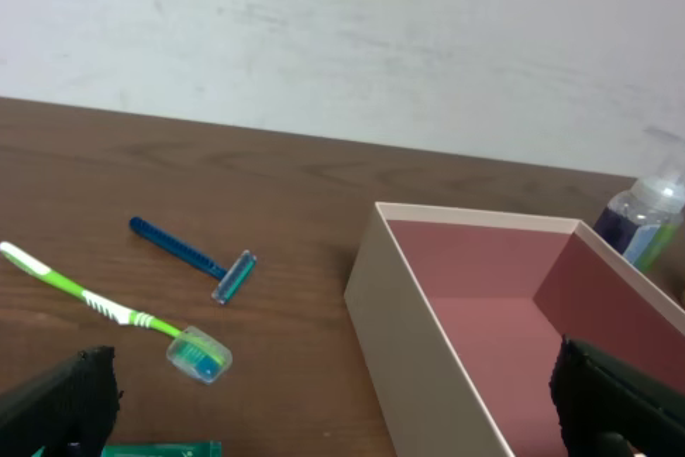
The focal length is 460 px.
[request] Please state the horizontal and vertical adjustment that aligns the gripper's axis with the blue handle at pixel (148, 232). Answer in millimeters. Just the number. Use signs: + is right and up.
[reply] (-147, -115)
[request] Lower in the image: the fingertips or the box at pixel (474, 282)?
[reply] the fingertips
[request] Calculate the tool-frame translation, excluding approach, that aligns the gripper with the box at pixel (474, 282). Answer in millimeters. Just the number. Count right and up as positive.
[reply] (132, -170)
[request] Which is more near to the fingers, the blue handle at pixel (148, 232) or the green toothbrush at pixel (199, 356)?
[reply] green toothbrush
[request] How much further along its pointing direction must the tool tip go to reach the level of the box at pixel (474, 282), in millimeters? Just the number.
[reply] 265
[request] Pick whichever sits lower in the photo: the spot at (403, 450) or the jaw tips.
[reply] the spot at (403, 450)
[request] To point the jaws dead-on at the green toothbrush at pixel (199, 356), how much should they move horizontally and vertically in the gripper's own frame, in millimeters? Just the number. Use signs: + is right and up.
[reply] (-80, -140)
